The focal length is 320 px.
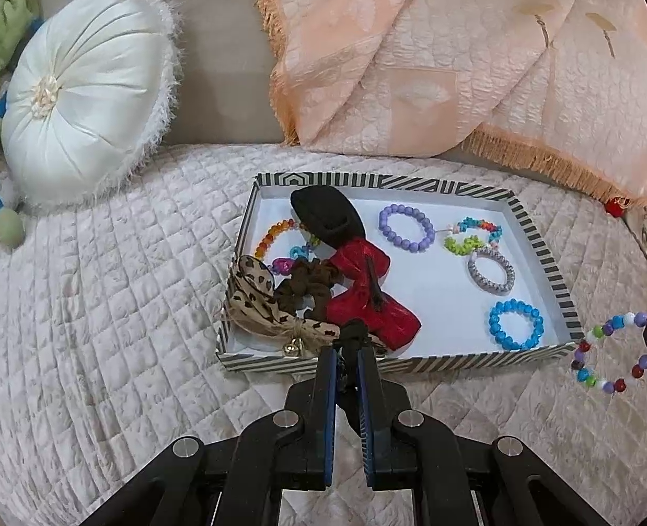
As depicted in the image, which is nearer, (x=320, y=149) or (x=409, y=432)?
(x=409, y=432)

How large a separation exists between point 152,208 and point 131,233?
0.158ft

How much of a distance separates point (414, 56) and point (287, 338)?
403 millimetres

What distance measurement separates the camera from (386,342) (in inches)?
9.80

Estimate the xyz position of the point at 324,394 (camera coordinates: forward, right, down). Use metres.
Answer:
(0.087, 0.000, 0.037)

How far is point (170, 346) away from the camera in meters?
0.261

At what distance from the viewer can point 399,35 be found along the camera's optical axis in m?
0.364

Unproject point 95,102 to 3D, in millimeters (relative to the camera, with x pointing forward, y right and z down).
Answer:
(323, -317, -226)

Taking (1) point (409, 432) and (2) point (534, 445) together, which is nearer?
(1) point (409, 432)

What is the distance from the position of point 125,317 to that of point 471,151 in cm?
51.7

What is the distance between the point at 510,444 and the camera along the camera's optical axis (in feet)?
0.194

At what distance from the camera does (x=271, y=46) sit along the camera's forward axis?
0.407 m

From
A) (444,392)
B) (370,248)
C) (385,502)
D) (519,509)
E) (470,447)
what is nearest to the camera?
(519,509)

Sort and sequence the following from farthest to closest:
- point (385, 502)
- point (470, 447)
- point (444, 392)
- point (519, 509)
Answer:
point (444, 392) > point (385, 502) > point (470, 447) > point (519, 509)

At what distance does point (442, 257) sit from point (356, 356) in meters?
0.245

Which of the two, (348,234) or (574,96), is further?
(574,96)

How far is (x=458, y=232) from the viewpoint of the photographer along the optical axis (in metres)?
0.357

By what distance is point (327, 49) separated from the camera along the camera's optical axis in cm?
36.2

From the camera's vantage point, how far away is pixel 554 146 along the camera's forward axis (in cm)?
40.3

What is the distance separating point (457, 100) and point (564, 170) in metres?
0.242

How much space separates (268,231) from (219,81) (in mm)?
316

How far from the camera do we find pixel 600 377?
231 millimetres

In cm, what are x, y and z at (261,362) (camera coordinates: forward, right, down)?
(22.8, -4.7, 7.3)
